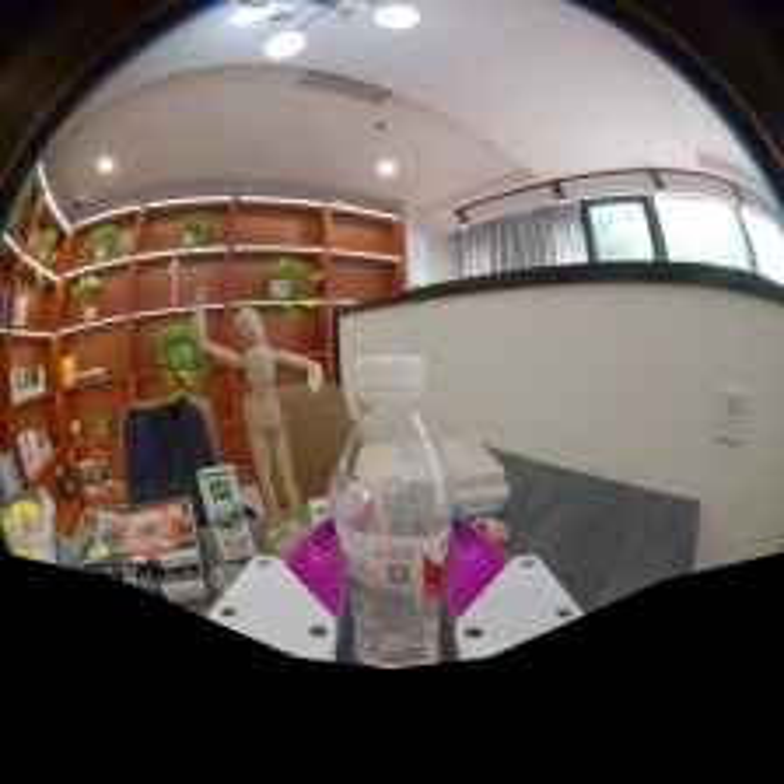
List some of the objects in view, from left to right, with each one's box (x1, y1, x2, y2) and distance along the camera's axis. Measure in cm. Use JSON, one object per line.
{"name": "brown chair", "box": [119, 396, 224, 476], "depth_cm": 84.1}
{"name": "green potted plant", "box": [158, 322, 206, 399], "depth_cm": 170.2}
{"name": "green potted plant", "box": [182, 214, 214, 245], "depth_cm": 161.4}
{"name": "wooden mannequin figure", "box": [192, 287, 322, 553], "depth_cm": 33.6}
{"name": "green white box", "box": [196, 466, 256, 560], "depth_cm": 32.3}
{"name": "brown chair", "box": [242, 382, 354, 504], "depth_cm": 105.3}
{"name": "green potted plant", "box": [270, 256, 326, 322], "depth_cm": 207.7}
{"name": "gray curtain", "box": [455, 203, 588, 276], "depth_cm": 218.6}

